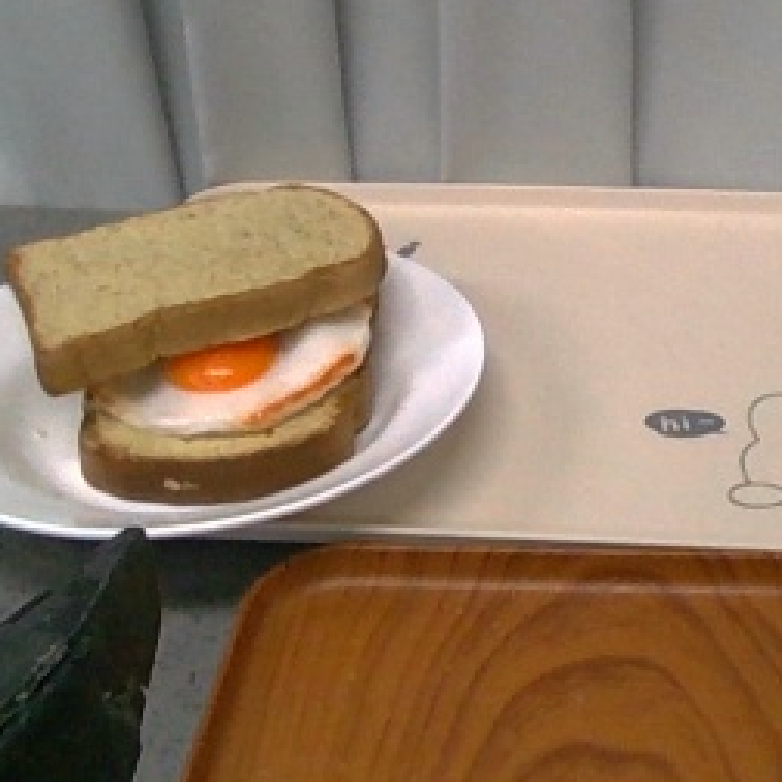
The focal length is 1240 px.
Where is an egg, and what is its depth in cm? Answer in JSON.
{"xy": [224, 389], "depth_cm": 46.5}
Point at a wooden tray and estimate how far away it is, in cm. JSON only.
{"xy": [488, 777], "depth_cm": 36.3}
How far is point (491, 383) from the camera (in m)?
0.531
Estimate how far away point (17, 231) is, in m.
0.658
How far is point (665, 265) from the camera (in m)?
0.612
